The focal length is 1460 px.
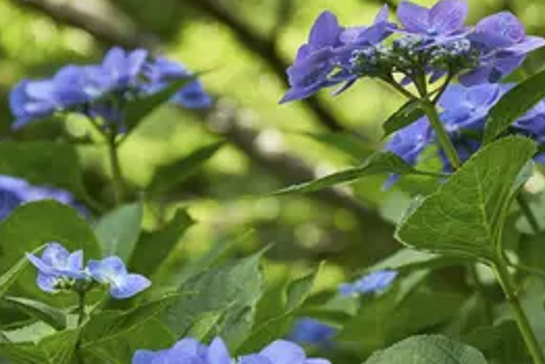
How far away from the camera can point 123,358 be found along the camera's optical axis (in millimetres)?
1046

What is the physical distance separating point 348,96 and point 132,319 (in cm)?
542

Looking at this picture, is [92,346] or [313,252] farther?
[313,252]

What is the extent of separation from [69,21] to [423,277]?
340 cm

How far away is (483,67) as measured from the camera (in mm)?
1031

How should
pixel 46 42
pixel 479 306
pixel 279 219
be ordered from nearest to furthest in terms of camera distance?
pixel 479 306 < pixel 46 42 < pixel 279 219

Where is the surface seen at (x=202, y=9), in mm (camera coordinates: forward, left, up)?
(4414, 209, 520)

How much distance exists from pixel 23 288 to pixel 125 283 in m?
0.26

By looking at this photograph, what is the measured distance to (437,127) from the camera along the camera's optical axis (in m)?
1.02

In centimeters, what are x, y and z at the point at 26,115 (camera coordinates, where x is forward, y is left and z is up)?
(158, 26, 7)

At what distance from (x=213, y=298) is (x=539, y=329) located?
268 mm

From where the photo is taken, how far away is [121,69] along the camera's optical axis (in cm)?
151

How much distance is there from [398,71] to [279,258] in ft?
25.4

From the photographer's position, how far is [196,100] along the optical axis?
1631 mm

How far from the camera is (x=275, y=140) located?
179 inches

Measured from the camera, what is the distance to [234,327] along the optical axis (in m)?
1.10

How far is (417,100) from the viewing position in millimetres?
1011

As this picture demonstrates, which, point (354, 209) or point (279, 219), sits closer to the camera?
point (354, 209)

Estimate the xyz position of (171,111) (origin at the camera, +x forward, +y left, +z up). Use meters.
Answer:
(5.88, 0.40, 0.28)

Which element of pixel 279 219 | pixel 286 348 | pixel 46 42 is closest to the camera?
pixel 286 348

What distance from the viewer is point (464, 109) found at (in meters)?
1.16

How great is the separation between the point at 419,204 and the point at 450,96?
27cm

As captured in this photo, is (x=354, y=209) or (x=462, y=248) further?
(x=354, y=209)
